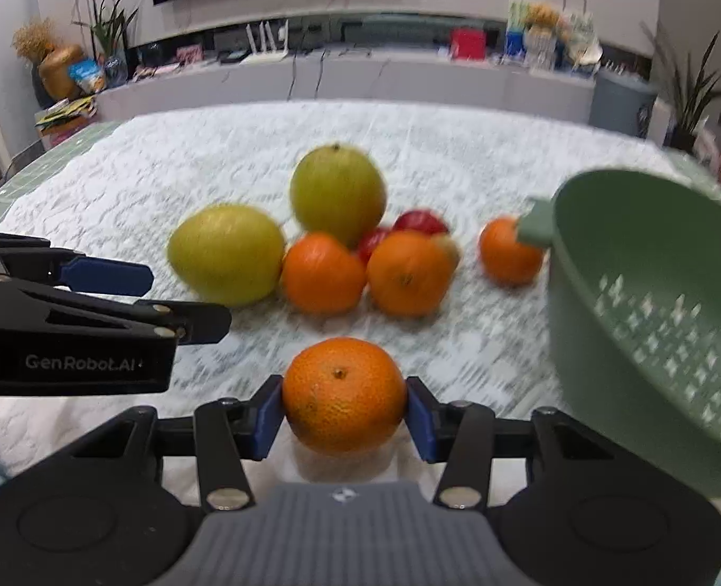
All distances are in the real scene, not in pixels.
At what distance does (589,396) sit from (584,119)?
1.619m

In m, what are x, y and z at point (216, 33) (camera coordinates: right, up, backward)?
(-0.700, 1.293, -1.562)

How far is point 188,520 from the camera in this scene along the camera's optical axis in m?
0.049

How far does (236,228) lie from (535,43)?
1.678m

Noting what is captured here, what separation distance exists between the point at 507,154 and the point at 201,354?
1.191 feet

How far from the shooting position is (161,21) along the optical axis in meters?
1.508

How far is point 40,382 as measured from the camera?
73mm

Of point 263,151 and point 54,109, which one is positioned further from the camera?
point 54,109

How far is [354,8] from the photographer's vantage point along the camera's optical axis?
4.631ft

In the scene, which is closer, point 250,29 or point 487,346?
point 487,346

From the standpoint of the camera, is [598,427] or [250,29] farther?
[250,29]

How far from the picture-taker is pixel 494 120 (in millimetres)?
478

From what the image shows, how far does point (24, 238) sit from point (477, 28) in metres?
1.831

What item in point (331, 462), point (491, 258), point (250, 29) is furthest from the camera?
point (250, 29)

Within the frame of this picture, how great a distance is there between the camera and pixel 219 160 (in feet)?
1.315

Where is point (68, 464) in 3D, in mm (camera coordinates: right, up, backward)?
(-54, -32, -54)

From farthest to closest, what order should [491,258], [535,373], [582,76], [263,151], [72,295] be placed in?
[582,76]
[263,151]
[491,258]
[535,373]
[72,295]

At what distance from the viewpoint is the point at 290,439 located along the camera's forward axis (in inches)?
6.62

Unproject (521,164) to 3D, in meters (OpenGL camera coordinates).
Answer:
(0.168, 0.133, -0.373)

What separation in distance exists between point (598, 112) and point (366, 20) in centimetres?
106.7

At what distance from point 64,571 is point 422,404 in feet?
0.321

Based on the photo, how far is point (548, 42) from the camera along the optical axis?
1259 mm

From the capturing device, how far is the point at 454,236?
0.280m
